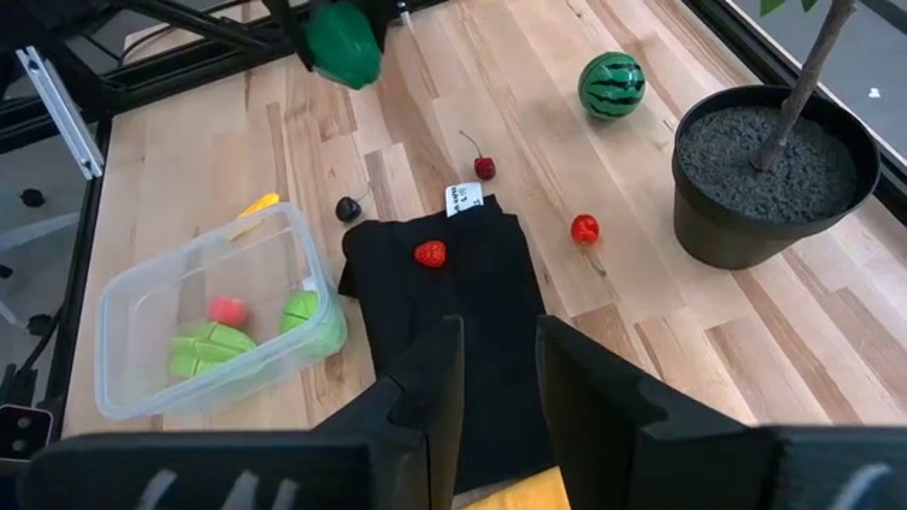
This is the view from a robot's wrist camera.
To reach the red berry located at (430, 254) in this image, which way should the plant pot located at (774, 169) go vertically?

Down.

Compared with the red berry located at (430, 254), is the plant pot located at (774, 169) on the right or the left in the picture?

Right.

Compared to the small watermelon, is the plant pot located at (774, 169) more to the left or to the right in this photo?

Right.

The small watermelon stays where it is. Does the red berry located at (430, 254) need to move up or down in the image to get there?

Up.

